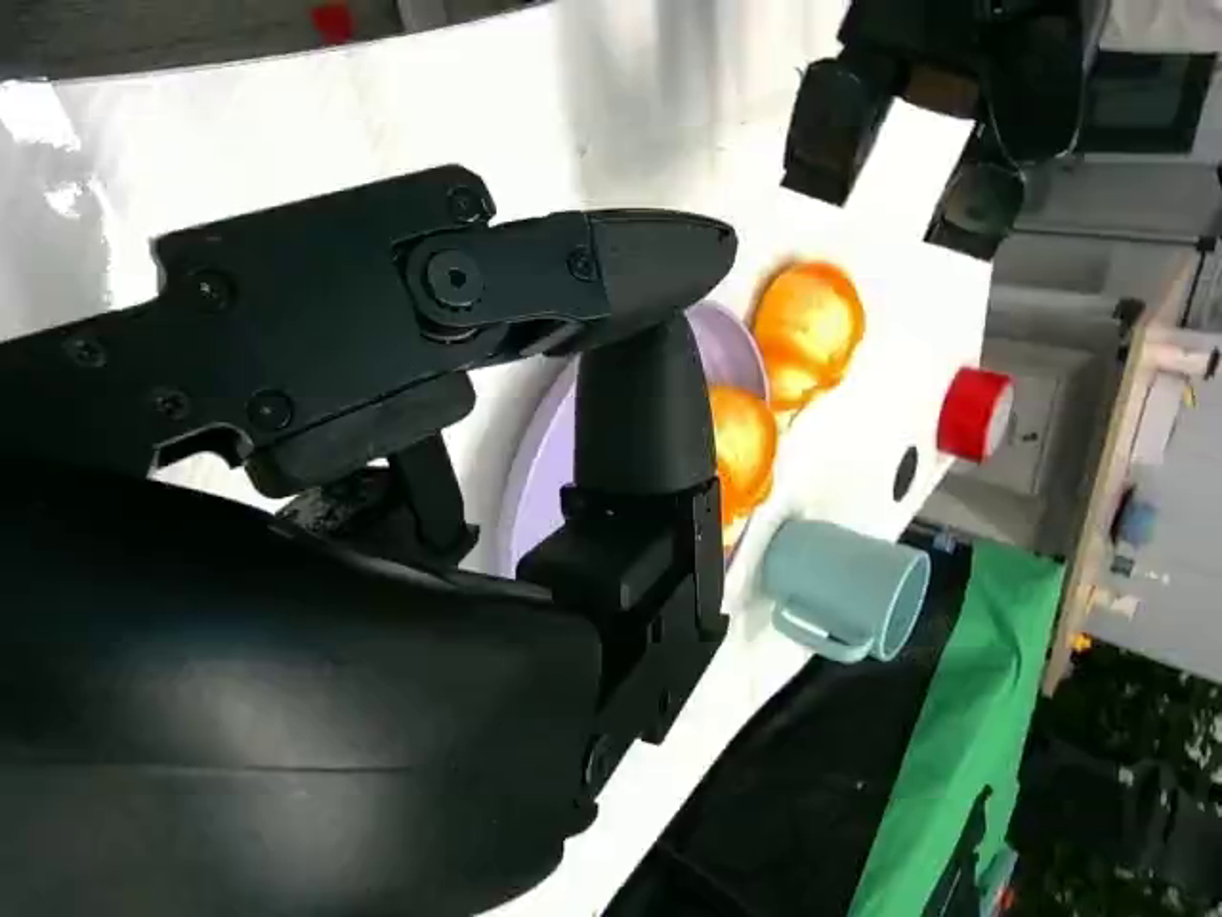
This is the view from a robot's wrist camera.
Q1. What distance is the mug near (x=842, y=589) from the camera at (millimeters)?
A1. Its depth is about 492 mm.

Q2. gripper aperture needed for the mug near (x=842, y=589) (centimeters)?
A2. Approximately 11.7 cm.

